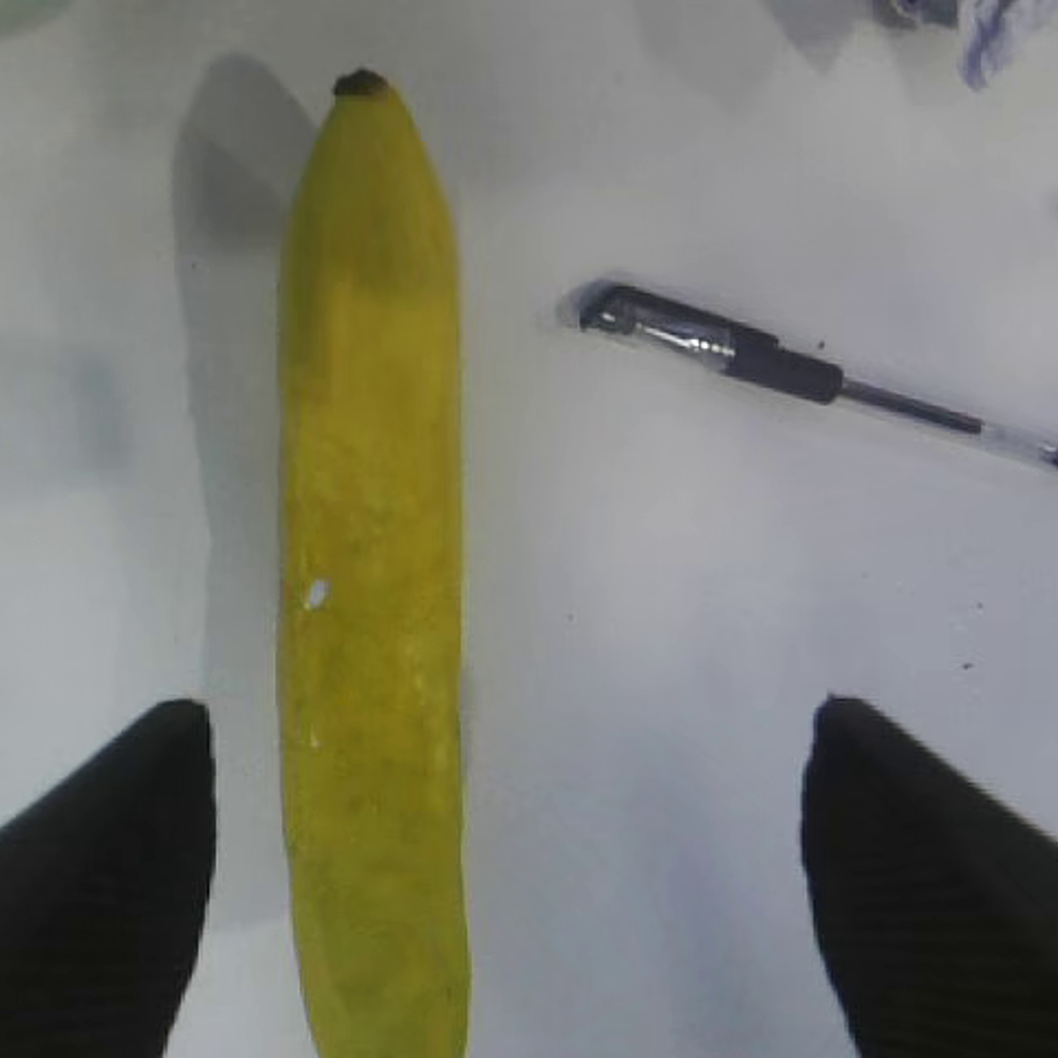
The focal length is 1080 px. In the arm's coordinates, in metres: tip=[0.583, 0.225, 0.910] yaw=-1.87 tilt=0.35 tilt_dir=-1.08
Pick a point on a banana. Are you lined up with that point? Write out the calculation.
Banana: at (371, 384)
Spot straight below the gripper: (383, 590)
Gap right in the image ≈ -0.003 m
Gap up in the image ≈ 0.041 m
Image right, in the arm's axes = (cos(yaw), sin(yaw)) = (cos(-1.87), sin(-1.87)) = (-0.295, -0.956)
Image up, in the arm's axes = (-sin(yaw), cos(yaw)) = (0.956, -0.295)
Move = gap right * image right + gap up * image up = -0.003 * (-0.295, -0.956) + 0.041 * (0.956, -0.295) = (0.040, -0.009) m
New position = tip + move = (0.583, 0.225) + (0.040, -0.009) = (0.623, 0.216) m
Distance to move = sqrt(0.040^2 + (-0.009)^2) = 0.041 m
Lined up (within 0.02 m)? 0.041 >= 0.02, so no
